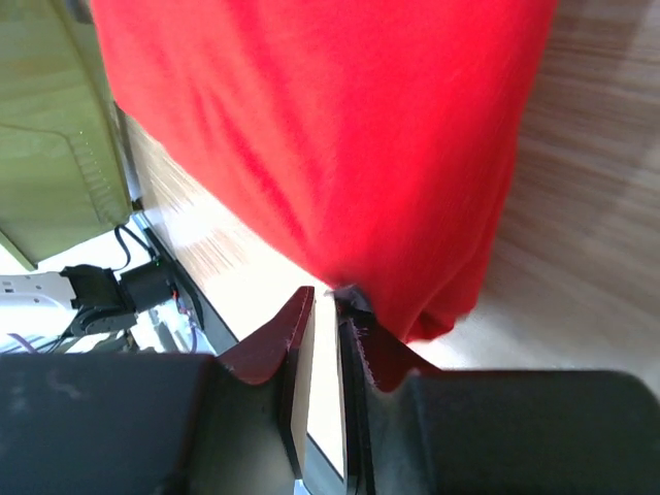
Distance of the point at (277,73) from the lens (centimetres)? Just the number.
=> 11.9
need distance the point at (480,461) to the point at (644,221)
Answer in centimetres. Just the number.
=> 6.7
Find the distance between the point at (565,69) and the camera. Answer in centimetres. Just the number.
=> 7.4
